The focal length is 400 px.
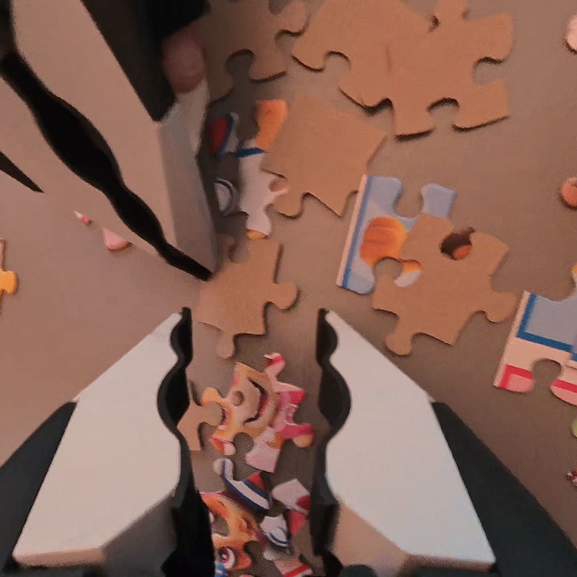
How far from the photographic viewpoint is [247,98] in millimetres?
179

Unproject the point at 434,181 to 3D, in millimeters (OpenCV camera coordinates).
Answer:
(53, -37, 163)

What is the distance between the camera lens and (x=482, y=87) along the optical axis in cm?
16.1

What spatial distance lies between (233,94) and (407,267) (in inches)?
3.93

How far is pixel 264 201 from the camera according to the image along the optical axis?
175mm

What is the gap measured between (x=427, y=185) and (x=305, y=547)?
0.504 feet

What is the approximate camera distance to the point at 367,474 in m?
0.07

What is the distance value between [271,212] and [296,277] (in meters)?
0.03

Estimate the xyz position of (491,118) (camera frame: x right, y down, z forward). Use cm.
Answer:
(7.0, -5.7, 16.0)

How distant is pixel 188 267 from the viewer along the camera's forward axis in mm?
166

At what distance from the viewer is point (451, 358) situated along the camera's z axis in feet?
0.51

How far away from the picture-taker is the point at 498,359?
6.03 inches

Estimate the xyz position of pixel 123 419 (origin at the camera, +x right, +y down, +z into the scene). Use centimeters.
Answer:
(-3.6, 2.8, 8.1)

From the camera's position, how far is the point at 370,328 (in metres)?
0.16

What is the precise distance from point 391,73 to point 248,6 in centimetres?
6.5

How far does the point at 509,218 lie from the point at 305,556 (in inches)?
6.12

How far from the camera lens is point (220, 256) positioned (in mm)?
177
